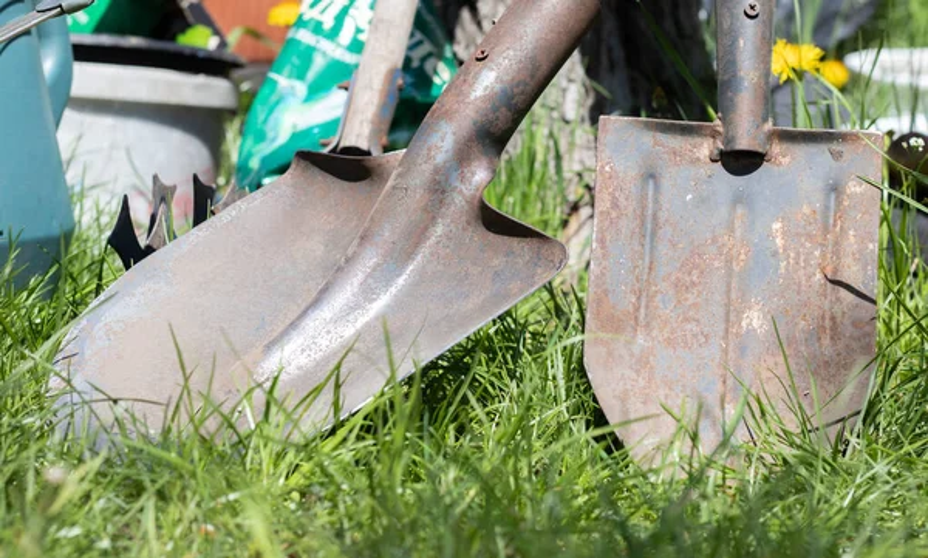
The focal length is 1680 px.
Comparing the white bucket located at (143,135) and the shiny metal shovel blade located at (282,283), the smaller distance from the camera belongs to the shiny metal shovel blade.
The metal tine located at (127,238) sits 4 ft from the camera.
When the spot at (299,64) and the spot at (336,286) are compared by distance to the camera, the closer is the spot at (336,286).
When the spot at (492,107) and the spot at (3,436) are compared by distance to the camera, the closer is the spot at (3,436).
